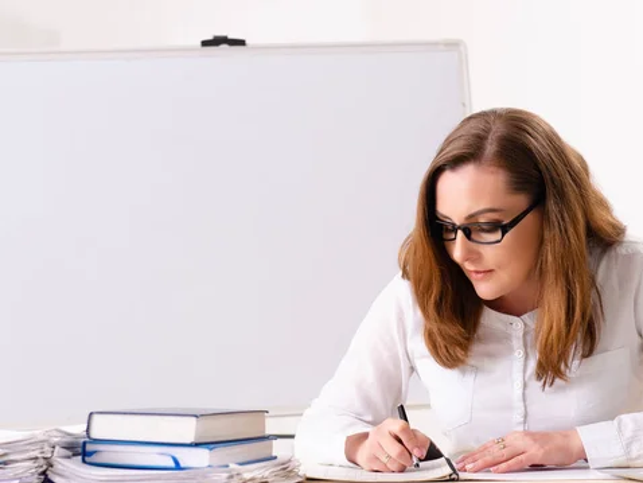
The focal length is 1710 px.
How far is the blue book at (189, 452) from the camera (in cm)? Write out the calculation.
Edges: (81, 455), (273, 452)
True size ≈ 22.3 cm
Size in the image = √((273 − 81)² + (455 − 452)²) = 192 px
Distance = focal length × true size ÷ size in the image = 1710 × 22.3 ÷ 192 = 198.6 cm
